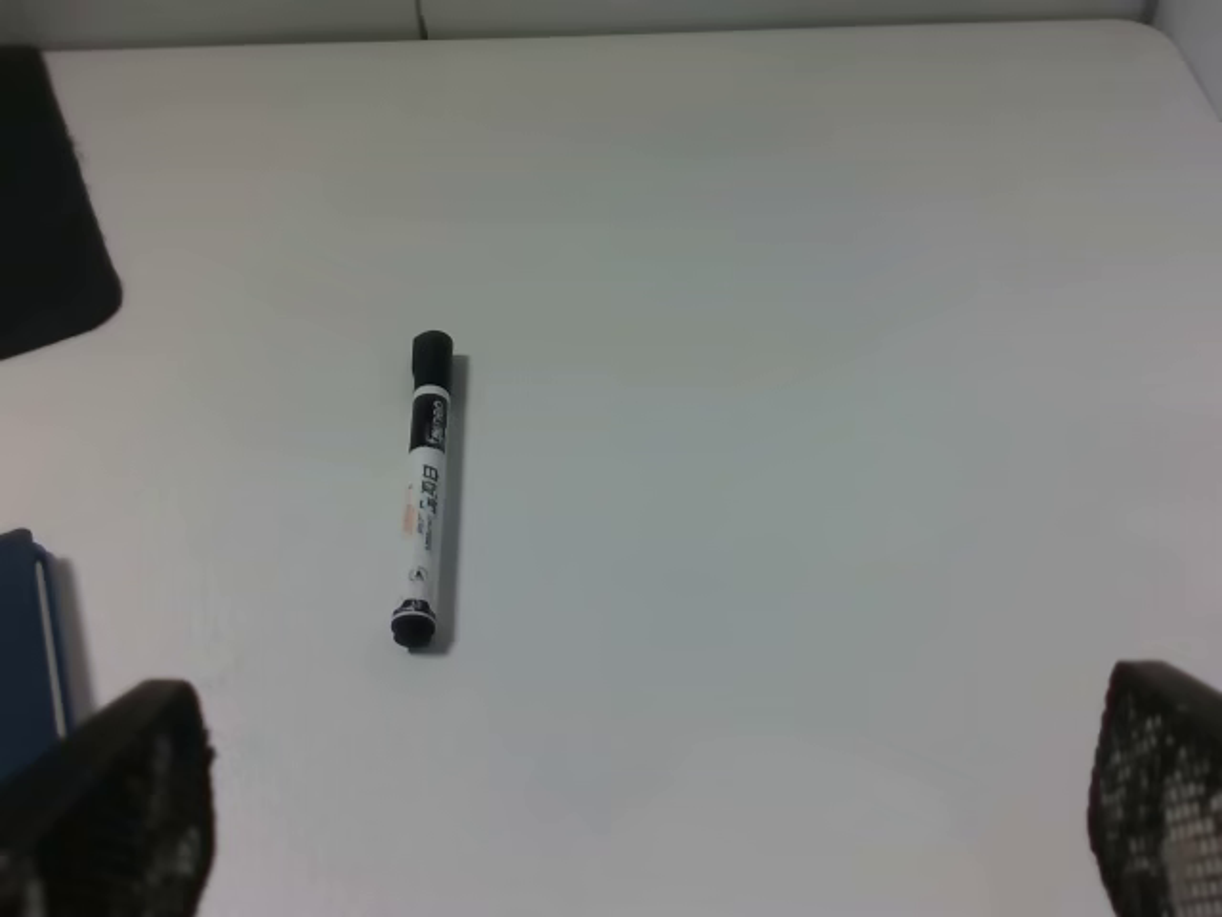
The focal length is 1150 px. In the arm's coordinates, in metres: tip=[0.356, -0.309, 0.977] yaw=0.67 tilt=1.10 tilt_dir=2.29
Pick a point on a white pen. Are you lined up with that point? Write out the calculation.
White pen: at (430, 490)
Where the gripper would land, going straight down: below the picture
Gap right in the picture: about -0.091 m
Gap up in the picture: about 0.219 m
Picture right, in the arm's axes = (cos(yaw), sin(yaw)) = (cos(0.67), sin(0.67)) = (0.784, 0.621)
Picture up, in the arm's axes = (-sin(yaw), cos(yaw)) = (-0.621, 0.784)
Move = gap right * picture right + gap up * picture up = -0.091 * (0.784, 0.621) + 0.219 * (-0.621, 0.784) = (-0.207, 0.115) m
Target = tip + move = (0.356, -0.309) + (-0.207, 0.115) = (0.149, -0.194) m
Length of the move = sqrt((-0.207)^2 + 0.115^2) = 0.237 m
Lined up (within 0.02 m)? 0.237 >= 0.02, so no
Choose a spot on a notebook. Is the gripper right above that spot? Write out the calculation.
Notebook: at (29, 633)
Where the gripper would land, going straight down: below the picture
Gap right in the picture: about -0.221 m
Gap up in the picture: about 0.159 m
Picture right, in the arm's axes = (cos(yaw), sin(yaw)) = (cos(0.67), sin(0.67)) = (0.784, 0.621)
Picture up, in the arm's axes = (-sin(yaw), cos(yaw)) = (-0.621, 0.784)
Move = gap right * picture right + gap up * picture up = -0.221 * (0.784, 0.621) + 0.159 * (-0.621, 0.784) = (-0.272, -0.013) m
Target = tip + move = (0.356, -0.309) + (-0.272, -0.013) = (0.084, -0.322) m
Length of the move = sqrt((-0.272)^2 + (-0.013)^2) = 0.272 m
Lined up (within 0.02 m)? 0.272 >= 0.02, so no
